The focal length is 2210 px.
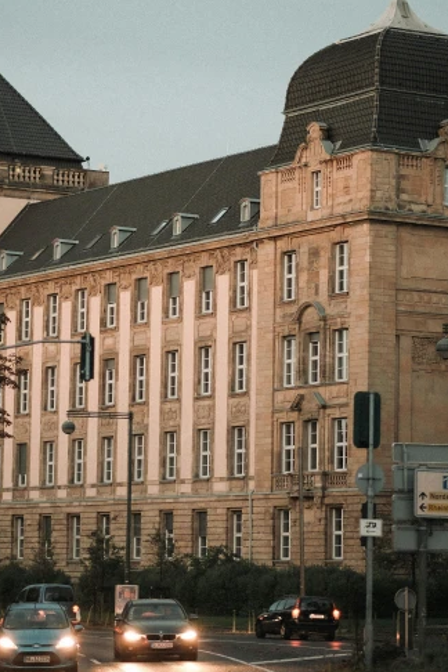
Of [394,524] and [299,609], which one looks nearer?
[394,524]

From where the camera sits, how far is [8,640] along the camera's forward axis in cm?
4252

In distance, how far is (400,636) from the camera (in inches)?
1744

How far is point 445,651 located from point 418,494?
283 centimetres

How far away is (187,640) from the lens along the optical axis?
1973 inches

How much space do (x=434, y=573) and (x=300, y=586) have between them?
4.76 meters

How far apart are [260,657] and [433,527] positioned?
13.6 m

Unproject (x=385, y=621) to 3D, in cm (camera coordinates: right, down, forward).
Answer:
(545, 966, 7520)

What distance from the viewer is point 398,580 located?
260 ft

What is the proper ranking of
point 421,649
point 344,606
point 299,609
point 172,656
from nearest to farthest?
point 421,649 < point 172,656 < point 299,609 < point 344,606

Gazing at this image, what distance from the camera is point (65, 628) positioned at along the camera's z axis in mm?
43156

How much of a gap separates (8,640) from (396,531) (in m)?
8.51

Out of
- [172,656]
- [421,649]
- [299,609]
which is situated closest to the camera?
[421,649]

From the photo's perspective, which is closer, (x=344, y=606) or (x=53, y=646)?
(x=53, y=646)

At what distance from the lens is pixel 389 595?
77.2m

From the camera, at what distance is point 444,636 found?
62.2m

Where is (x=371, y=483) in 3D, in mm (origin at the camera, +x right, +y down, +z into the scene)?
(2536, 2535, 38217)

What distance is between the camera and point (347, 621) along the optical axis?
251ft

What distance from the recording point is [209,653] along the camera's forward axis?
54.6 meters

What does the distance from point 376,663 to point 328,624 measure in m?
27.9

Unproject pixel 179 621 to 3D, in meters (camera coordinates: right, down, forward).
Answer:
(-1.04, 6.59, 51.24)

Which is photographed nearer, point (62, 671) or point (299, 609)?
point (62, 671)

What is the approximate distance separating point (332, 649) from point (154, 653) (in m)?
8.47
